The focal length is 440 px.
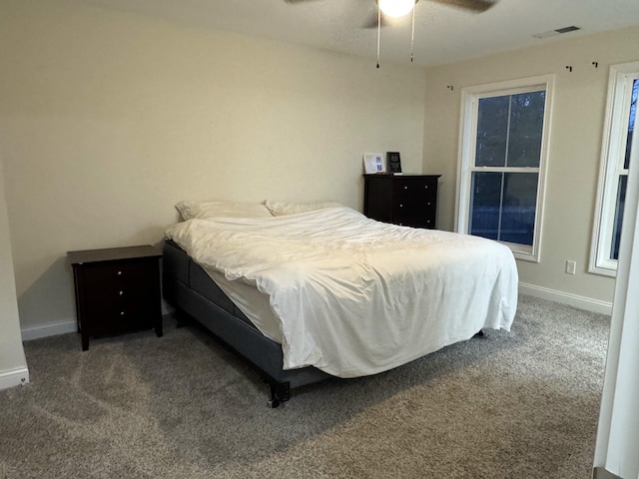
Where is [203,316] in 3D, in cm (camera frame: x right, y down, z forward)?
(-78, 52, 296)

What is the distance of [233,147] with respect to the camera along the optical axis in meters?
3.94

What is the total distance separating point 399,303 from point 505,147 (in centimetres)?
295

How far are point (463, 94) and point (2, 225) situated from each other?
172 inches

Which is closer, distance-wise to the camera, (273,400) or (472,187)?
(273,400)

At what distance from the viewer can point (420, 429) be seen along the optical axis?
2156 mm

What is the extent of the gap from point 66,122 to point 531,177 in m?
4.18

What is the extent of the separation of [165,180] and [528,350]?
3.08 meters

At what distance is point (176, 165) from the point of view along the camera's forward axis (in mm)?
3672

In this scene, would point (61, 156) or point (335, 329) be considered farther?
point (61, 156)

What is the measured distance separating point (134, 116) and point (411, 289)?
252 centimetres

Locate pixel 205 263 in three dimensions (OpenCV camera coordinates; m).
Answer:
(-0.72, 0.15, 2.75)

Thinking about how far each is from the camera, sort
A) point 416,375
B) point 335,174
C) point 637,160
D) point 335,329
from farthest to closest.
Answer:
point 335,174 > point 416,375 > point 335,329 > point 637,160

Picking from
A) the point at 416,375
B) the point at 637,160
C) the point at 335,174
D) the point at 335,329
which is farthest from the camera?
the point at 335,174

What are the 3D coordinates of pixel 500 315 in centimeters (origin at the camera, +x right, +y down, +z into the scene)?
(129, 54, 312)

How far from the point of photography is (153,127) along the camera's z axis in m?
3.53

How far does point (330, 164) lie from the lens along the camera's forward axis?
4.58 m

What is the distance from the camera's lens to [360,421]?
2.22 metres

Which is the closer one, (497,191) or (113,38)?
(113,38)

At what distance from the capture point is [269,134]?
413 centimetres

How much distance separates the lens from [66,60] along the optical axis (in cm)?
314

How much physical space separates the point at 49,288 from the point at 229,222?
1.42 metres

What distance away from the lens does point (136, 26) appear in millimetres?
3365
